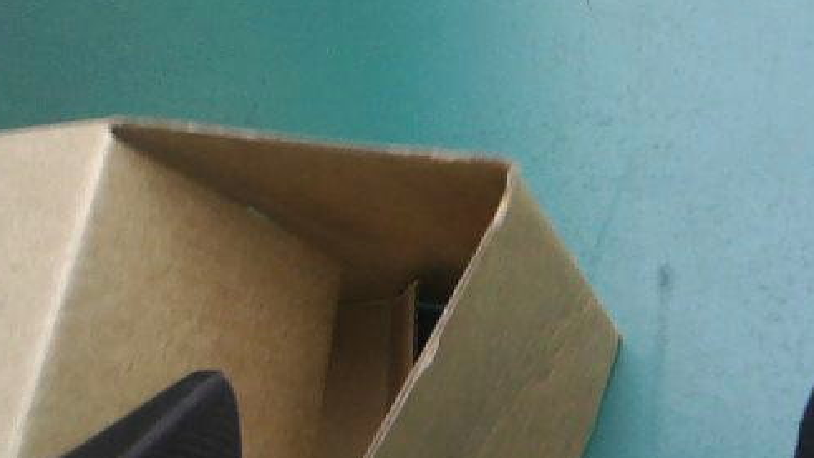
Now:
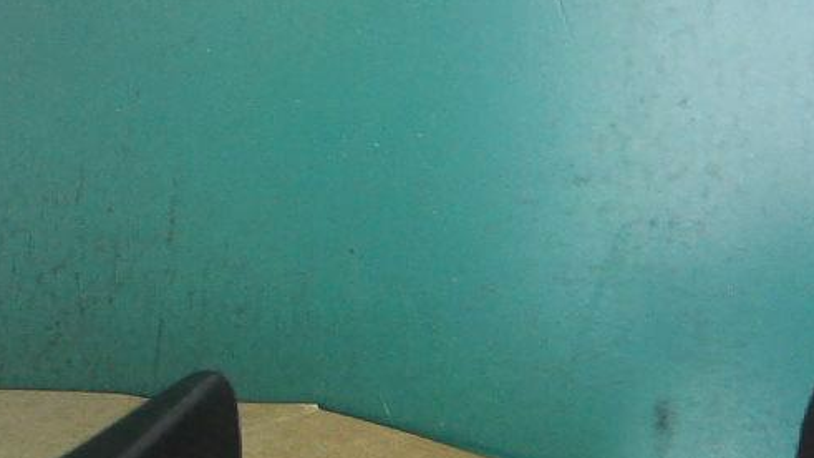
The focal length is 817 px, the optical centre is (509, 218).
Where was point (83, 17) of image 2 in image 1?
[224, 32]
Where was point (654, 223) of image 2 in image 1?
[656, 147]
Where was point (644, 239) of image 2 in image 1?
[649, 158]
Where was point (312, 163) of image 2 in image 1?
[400, 122]
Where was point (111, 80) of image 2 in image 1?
[241, 73]
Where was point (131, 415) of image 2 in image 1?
on the gripper
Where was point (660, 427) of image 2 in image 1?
[663, 285]
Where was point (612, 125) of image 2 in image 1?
[626, 87]
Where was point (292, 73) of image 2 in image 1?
[390, 64]
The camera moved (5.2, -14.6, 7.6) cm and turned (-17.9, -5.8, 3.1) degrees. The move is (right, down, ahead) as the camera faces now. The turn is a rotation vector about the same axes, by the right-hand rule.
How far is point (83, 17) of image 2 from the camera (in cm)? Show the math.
Match in image 1: (224, 32)
Lens distortion: small
Corrected for the turn = (224, 32) rotated by (17.9, 5.8, -3.1) degrees = (267, -240)
Disparity in y = -240 - 17 = -257 px
Pixels from centre = -240 - 218 = -458 px
Depth = (focal length · move down - pixels from centre · move ahead) / disparity = (817 · (-14.6) - (-458) · 7.6) / (-257) = (-11928.2 - (-3480.8)) / (-257) = -8447.4 / (-257) = 32.9 cm
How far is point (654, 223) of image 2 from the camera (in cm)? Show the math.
Match in image 1: (656, 147)
Lens distortion: small
Corrected for the turn = (656, 147) rotated by (17.9, 5.8, -3.1) degrees = (748, -144)
Disparity in y = -144 - 223 = -367 px
Pixels from centre = -144 - 218 = -362 px
Depth = (focal length · move down - pixels from centre · move ahead) / disparity = (817 · (-14.6) - (-362) · 7.6) / (-367) = (-11928.2 - (-2751.2)) / (-367) = -9177 / (-367) = 25.0 cm
